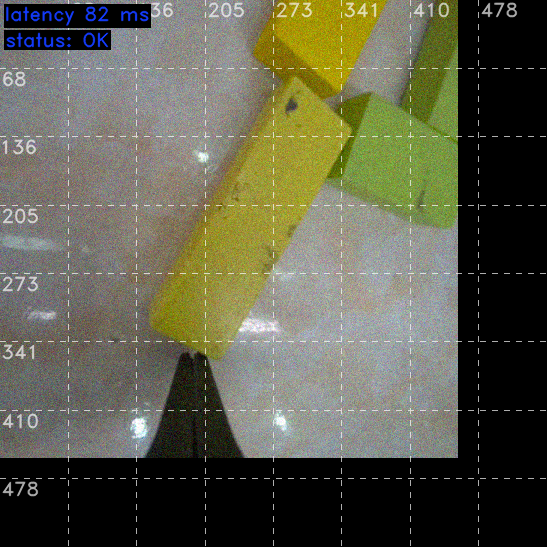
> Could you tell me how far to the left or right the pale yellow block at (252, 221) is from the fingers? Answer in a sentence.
I'd say 1.9 cm right.
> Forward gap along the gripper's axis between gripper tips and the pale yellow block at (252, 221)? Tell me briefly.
Around 1.3 cm forward.
